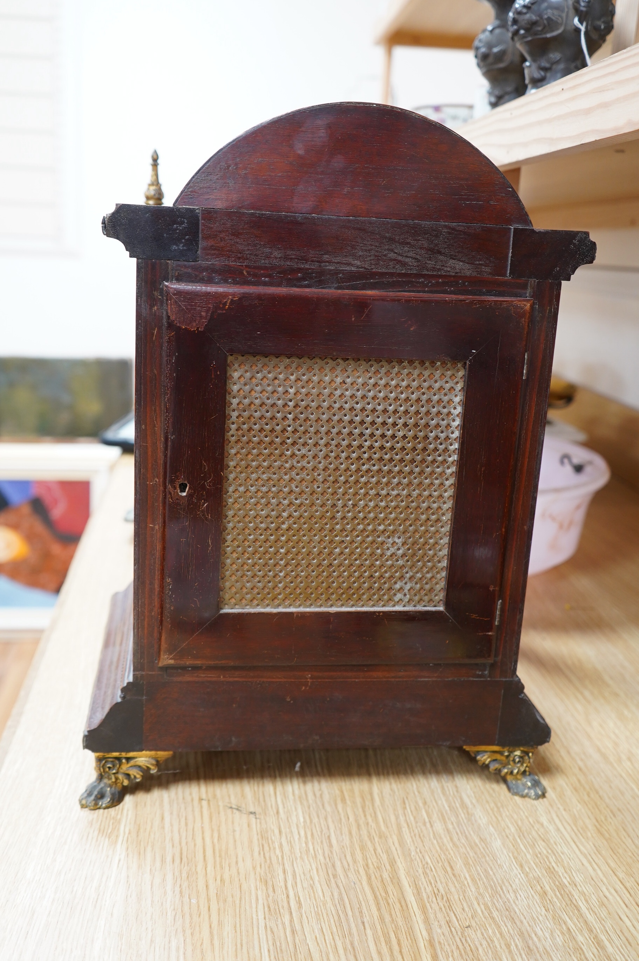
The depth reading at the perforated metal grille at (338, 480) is 709 mm.
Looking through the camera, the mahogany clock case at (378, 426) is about 703 mm away.
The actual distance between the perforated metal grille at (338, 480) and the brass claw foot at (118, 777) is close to 218 mm.
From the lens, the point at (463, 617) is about 725 mm away.
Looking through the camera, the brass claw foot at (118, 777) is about 715 mm away.
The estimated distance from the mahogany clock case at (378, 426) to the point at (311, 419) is 40 mm.
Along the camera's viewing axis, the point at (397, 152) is 661 mm out.
